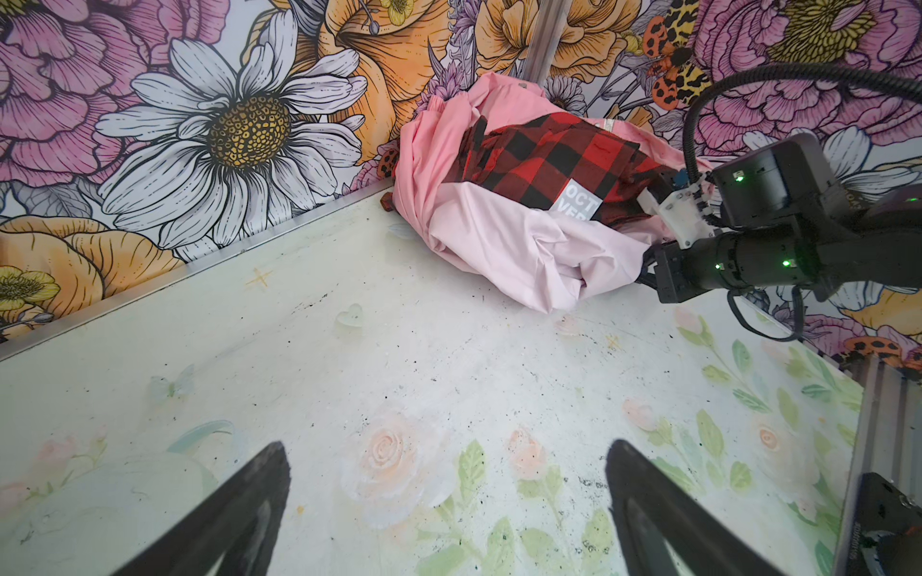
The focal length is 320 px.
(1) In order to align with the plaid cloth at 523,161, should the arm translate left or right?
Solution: Right.
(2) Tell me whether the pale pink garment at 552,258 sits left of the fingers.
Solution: No.
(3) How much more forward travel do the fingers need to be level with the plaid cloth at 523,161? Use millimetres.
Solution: About 415 millimetres.
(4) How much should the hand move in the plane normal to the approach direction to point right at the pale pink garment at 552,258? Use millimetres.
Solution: Right by 131 millimetres, down by 72 millimetres.
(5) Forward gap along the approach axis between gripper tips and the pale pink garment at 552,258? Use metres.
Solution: About 0.305 metres.
